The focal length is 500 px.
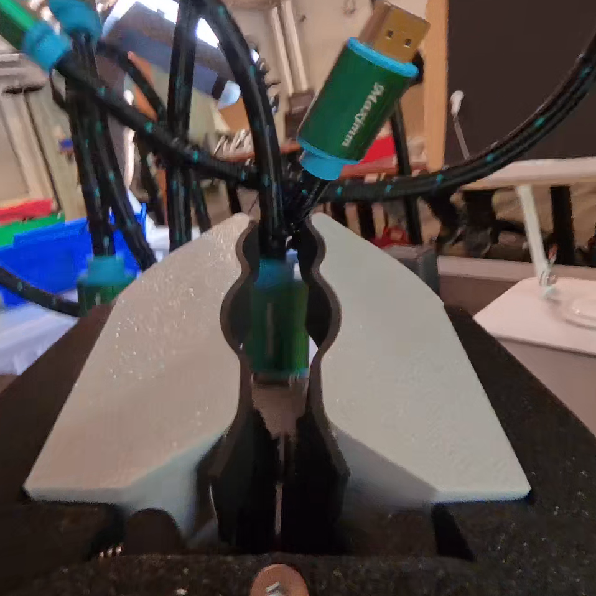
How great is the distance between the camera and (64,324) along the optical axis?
0.559m

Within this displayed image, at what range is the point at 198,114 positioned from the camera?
4.244 metres

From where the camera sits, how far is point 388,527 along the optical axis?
0.206 feet

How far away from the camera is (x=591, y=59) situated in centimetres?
10.3

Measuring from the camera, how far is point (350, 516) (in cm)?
7.8

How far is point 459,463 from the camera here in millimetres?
70

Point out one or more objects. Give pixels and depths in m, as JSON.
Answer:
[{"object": "green plug", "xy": [275, 327], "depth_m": 0.136}]

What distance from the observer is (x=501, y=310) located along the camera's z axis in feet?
1.835

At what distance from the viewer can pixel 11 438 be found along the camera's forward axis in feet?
0.232
